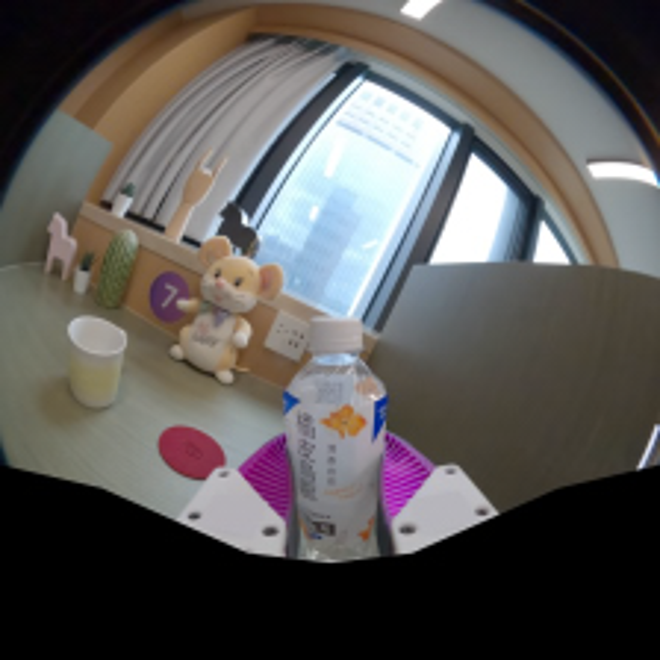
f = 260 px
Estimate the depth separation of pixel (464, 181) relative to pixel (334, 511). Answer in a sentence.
It's 107.8cm farther away.
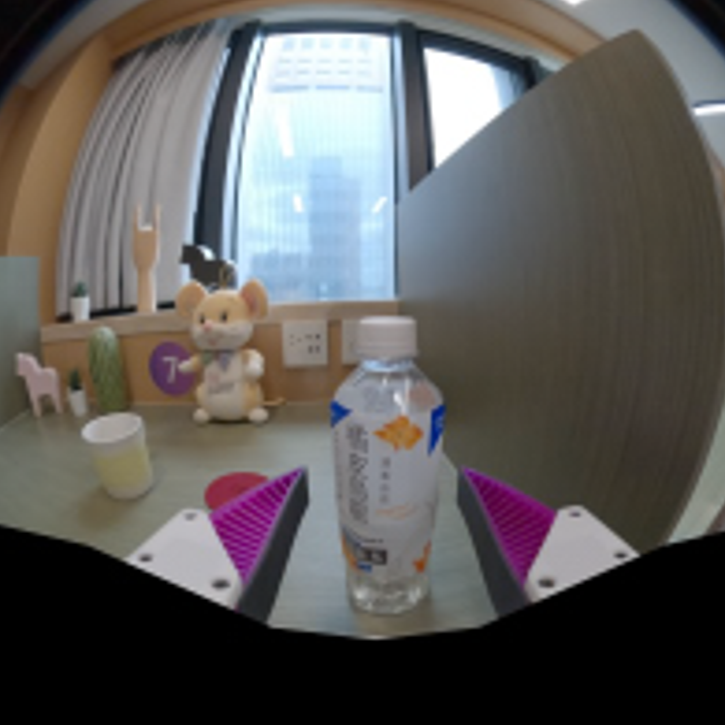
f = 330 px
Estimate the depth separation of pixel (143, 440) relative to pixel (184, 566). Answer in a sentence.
It's 26.2cm farther away.
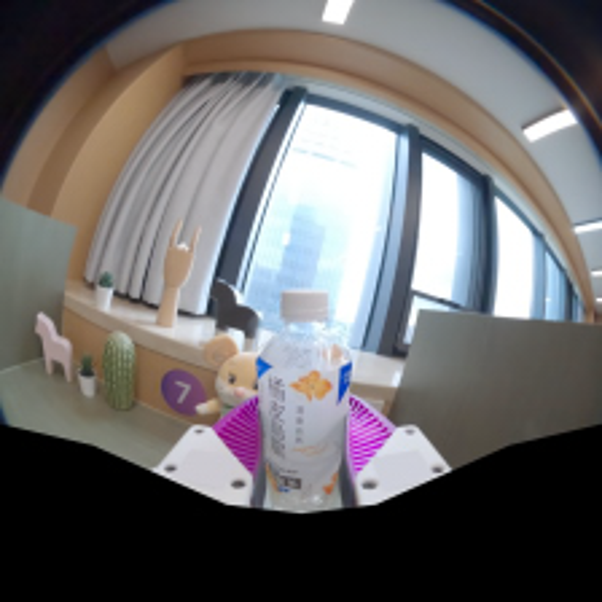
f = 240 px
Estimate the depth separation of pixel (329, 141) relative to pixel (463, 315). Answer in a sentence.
It's 79.0cm farther away.
